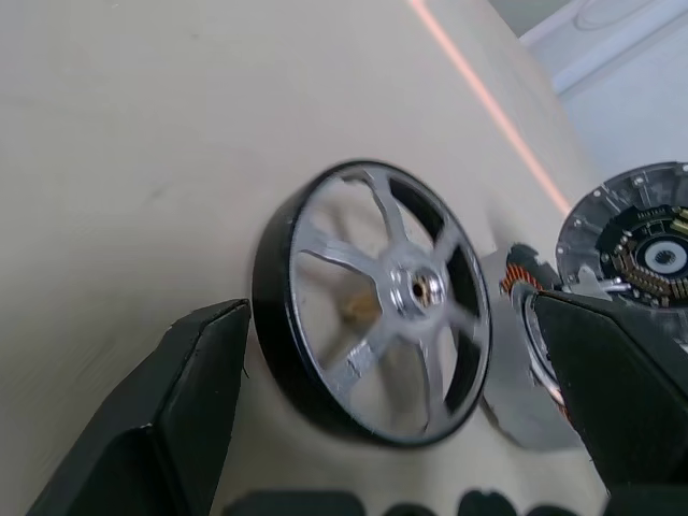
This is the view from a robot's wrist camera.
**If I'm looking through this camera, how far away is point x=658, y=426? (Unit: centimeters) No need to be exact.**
Approximately 6cm.

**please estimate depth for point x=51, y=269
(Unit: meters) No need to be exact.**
Approximately 0.09m.

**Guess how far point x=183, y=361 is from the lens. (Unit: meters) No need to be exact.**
Approximately 0.07m.

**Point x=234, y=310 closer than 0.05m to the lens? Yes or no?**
No.

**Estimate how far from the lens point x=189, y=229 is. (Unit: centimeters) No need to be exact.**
Approximately 11cm.

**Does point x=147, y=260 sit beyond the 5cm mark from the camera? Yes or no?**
Yes.

